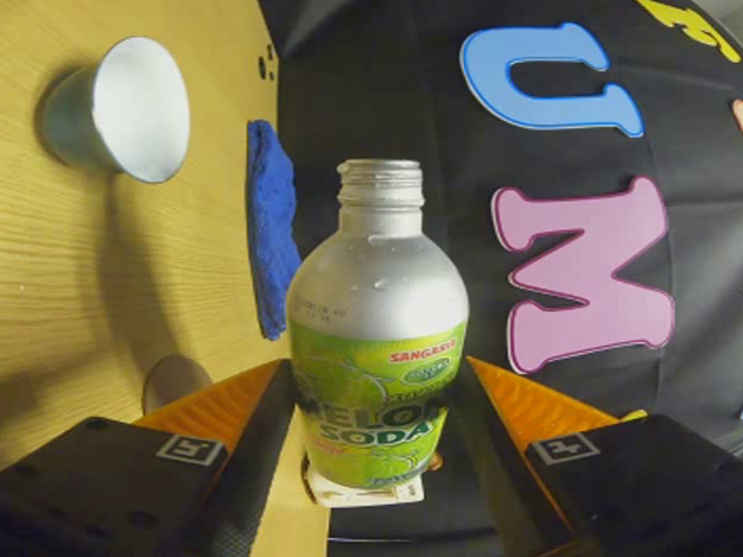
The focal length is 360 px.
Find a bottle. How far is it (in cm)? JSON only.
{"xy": [374, 291], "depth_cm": 10.5}
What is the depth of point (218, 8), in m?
0.286
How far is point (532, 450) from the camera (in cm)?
6.8
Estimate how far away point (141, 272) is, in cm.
17.3
